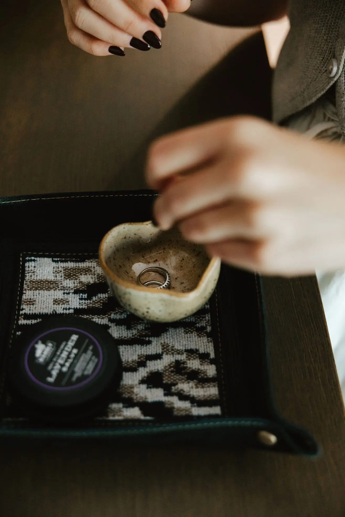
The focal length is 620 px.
Estimate, in the real 3D scene, the distance from the silver ring at pixel (x=156, y=282) to the balm tin at pixel (x=64, y=369). Measure in inches. Tell me briefly.
3.8 inches or so.
how far away is the speckled glaze bowl at pixel (x=161, y=254) from the camera in this shot
Measure in inches. Tell me briefly.
Close to 17.5 inches.
Between the surface at (x=257, y=138) and the speckled glaze bowl at pixel (x=161, y=254), how far is it (inches)? Tell me briefly.
Approximately 6.0 inches.
I'm trying to tell which is farther from the camera, the silver ring at pixel (x=156, y=282) or the balm tin at pixel (x=64, y=369). Answer in a sentence.
I'd go with the silver ring.
